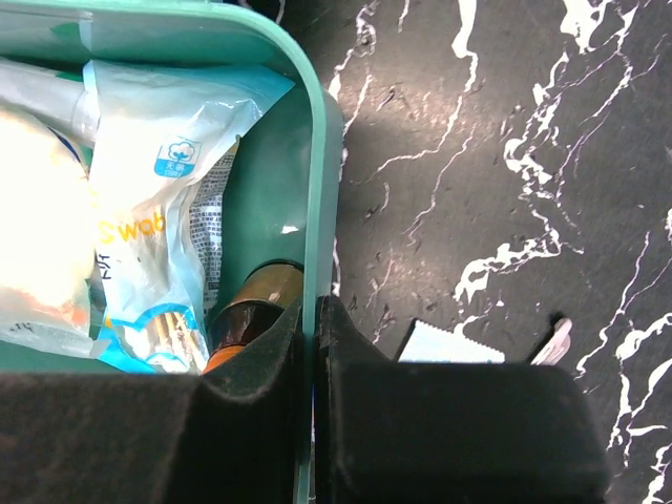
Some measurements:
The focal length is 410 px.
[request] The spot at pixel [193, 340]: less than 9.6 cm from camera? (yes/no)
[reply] No.
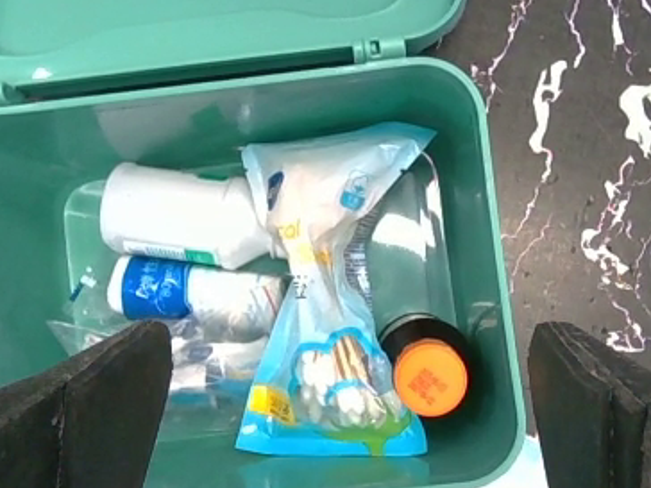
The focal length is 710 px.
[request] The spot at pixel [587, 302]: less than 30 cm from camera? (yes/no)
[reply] No.
